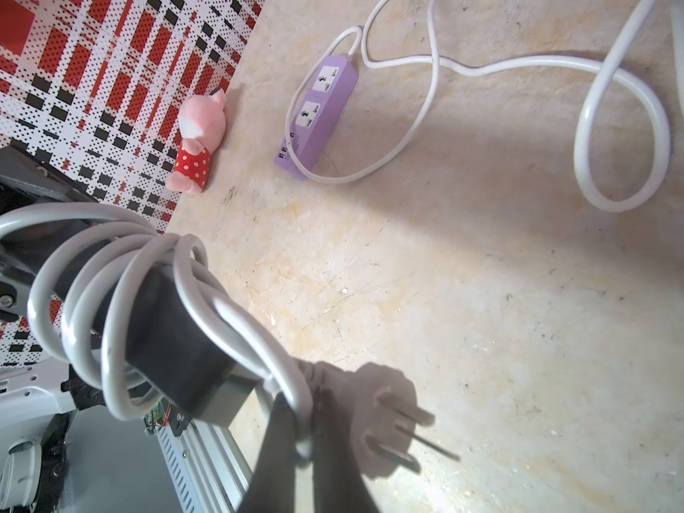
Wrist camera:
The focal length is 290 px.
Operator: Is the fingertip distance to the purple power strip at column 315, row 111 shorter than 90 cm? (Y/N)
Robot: Y
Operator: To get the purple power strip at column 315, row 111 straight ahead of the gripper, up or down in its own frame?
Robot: You'd move up.
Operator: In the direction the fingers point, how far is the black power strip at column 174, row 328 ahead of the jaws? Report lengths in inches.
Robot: Still 0.7 in.
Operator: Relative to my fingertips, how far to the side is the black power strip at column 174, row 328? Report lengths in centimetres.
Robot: From here, 4.7 cm to the left.
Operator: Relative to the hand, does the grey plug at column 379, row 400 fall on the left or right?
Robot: I'm going with right.
